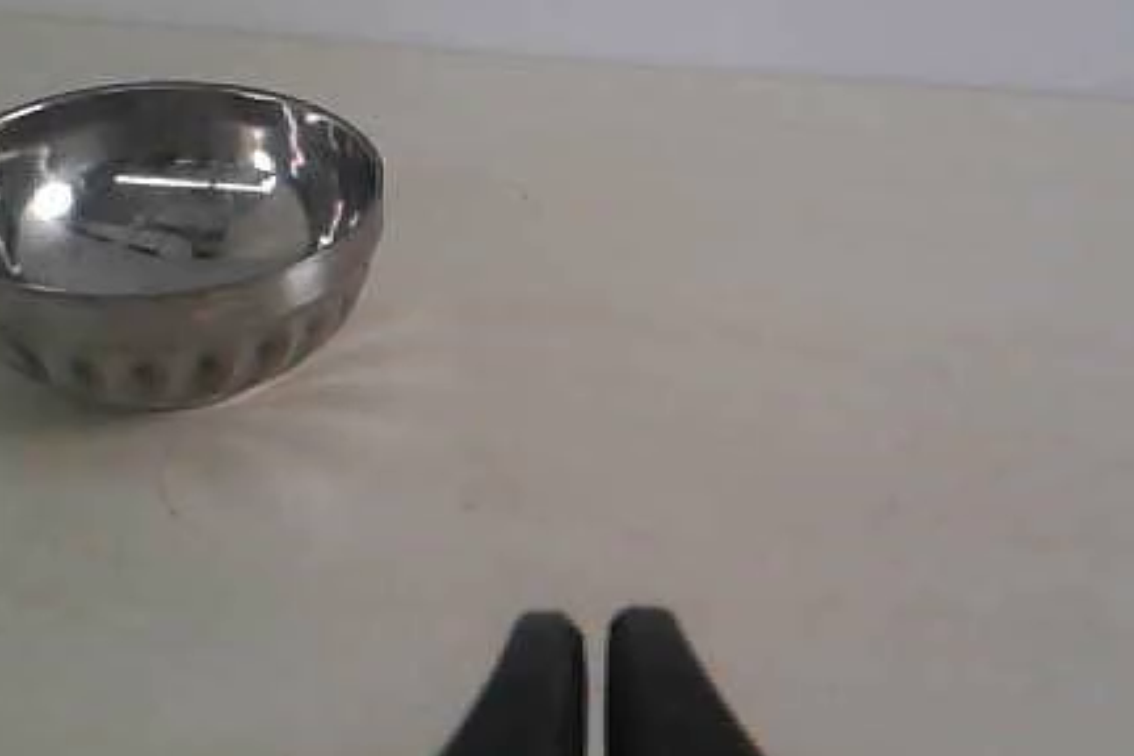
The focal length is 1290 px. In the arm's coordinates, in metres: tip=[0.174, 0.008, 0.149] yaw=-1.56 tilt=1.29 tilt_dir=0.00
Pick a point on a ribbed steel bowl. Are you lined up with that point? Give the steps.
Ribbed steel bowl: at (148, 240)
Spot straight below the gripper: below the image
Error right in the image ≈ -0.142 m
Error up in the image ≈ 0.294 m
Image right, in the arm's axes = (cos(yaw), sin(yaw)) = (cos(-1.56), sin(-1.56)) = (0.011, -1.000)
Image up, in the arm's axes = (-sin(yaw), cos(yaw)) = (1.000, 0.011)
Move = error right × image right + error up × image up = -0.142 × (0.011, -1.000) + 0.294 × (1.000, 0.011) = (0.292, 0.145) m
New position = tip + move = (0.174, 0.008) + (0.292, 0.145) = (0.466, 0.153) m
Distance to move = √(0.292² + 0.145²) = 0.326 m
Lined up (within 0.02 m)? 0.326 ≥ 0.02, so no
